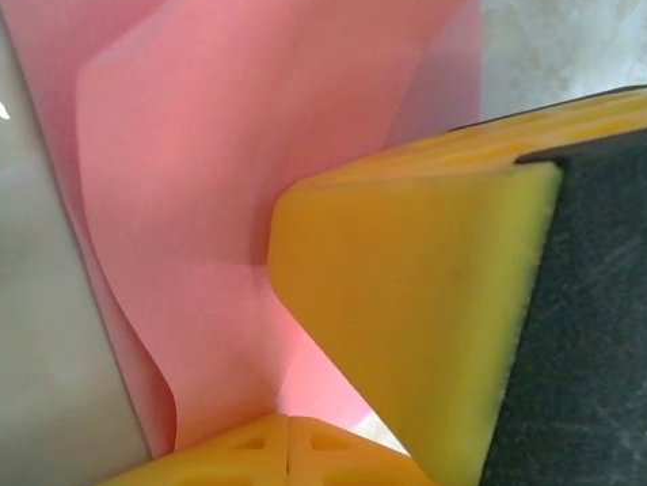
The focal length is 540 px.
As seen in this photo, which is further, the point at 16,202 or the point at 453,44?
the point at 453,44

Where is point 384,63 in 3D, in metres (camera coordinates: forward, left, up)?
(0.096, -0.011, 0.032)

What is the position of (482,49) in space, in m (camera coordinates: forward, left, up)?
(0.121, -0.035, 0.043)

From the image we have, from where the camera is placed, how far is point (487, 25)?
0.397 feet

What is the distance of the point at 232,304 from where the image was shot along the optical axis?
0.081m

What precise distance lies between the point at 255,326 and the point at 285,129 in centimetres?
3.1

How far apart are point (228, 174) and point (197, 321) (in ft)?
0.071

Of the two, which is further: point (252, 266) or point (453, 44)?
point (453, 44)

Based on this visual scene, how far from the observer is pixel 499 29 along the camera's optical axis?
125 millimetres

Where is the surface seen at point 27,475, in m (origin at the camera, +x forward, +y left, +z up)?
(0.062, 0.036, -0.028)

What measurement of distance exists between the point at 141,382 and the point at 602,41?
0.175 m

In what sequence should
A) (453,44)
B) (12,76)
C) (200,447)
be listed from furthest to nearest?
(453,44) → (200,447) → (12,76)

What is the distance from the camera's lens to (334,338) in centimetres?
7.0

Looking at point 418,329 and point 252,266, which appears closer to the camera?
point 418,329

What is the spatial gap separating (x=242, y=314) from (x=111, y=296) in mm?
23

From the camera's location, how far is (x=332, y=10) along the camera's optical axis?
8.4 cm

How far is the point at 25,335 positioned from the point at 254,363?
0.038 metres

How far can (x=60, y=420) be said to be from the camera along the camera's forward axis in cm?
6.4

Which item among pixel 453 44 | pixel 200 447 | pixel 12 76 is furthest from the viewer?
pixel 453 44

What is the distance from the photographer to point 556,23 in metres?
0.148

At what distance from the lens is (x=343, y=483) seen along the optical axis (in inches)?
2.79

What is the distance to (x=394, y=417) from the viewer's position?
61 mm

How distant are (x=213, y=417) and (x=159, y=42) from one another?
0.181 ft
